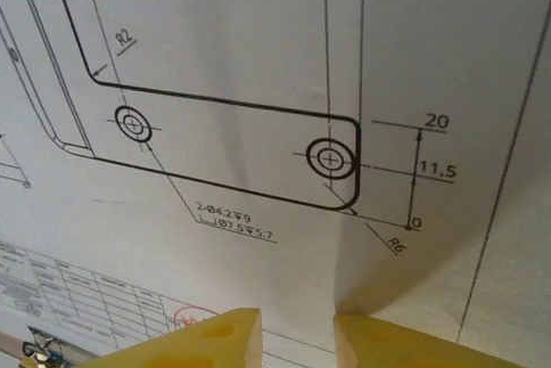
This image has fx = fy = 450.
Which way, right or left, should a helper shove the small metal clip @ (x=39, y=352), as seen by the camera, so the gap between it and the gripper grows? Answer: left
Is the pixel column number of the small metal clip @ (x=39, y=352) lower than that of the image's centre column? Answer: yes
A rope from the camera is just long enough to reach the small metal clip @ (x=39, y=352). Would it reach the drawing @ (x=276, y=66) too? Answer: yes
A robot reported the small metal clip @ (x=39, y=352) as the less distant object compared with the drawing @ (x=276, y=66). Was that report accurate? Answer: no
